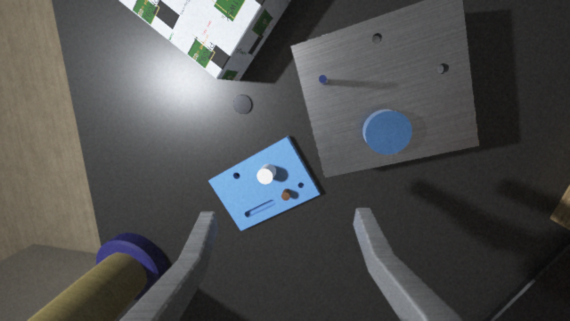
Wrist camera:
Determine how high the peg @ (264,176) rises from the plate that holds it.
about 17mm
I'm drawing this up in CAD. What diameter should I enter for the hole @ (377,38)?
about 6mm
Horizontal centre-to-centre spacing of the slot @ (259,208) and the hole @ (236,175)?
about 44mm
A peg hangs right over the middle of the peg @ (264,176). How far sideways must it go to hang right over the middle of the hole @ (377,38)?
about 142mm
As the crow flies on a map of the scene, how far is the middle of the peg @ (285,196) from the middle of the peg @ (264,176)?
about 30mm
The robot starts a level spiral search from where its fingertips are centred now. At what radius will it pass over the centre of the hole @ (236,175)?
about 81mm
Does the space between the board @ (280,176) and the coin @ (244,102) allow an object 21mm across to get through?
yes
